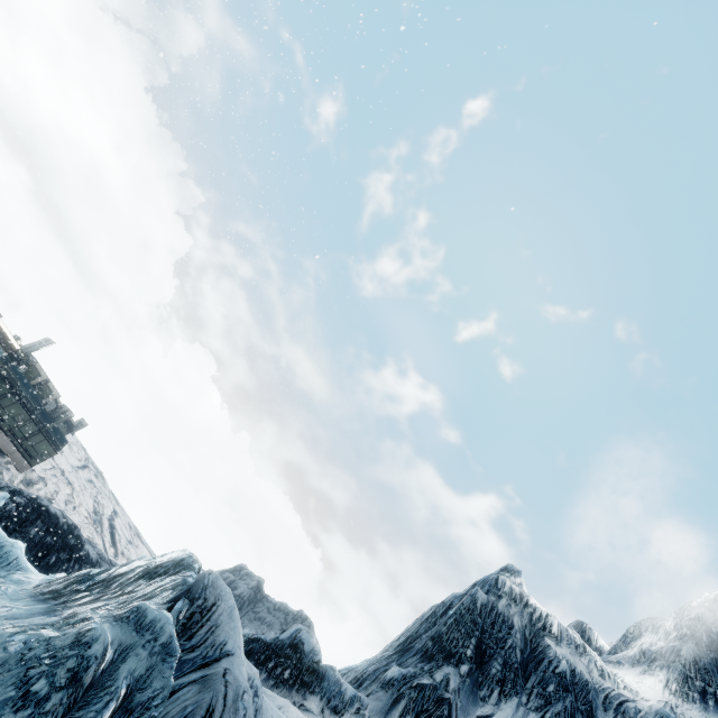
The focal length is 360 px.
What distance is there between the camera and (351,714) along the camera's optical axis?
13773 mm

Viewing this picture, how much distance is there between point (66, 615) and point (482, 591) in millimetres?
21820

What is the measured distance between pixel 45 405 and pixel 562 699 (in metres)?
48.5

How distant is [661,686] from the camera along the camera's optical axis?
62.3 feet

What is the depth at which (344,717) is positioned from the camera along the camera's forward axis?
13.6 meters

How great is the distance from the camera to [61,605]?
212 inches

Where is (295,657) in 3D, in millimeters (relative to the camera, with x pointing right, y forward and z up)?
(-2533, 14344, -11946)

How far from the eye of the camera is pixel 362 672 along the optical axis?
1725 centimetres

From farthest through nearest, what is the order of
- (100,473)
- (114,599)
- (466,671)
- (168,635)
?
(100,473), (466,671), (114,599), (168,635)

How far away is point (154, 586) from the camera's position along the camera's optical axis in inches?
228

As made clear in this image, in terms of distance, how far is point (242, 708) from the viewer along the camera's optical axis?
4.26 m

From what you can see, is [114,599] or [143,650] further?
[114,599]

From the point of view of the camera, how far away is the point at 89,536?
36.4 m

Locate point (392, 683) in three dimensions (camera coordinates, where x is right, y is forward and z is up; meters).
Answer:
(1.44, 15.65, -14.16)

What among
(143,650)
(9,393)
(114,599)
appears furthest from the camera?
(9,393)

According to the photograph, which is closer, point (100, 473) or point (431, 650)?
point (431, 650)

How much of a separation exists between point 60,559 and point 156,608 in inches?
832

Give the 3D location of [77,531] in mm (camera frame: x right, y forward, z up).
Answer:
(-16818, 21484, -10306)

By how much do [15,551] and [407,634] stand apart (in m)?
20.4

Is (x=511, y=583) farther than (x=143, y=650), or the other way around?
(x=511, y=583)

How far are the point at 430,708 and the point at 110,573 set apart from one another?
15.2 meters

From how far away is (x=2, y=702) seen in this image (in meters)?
3.08

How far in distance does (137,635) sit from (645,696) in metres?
26.0
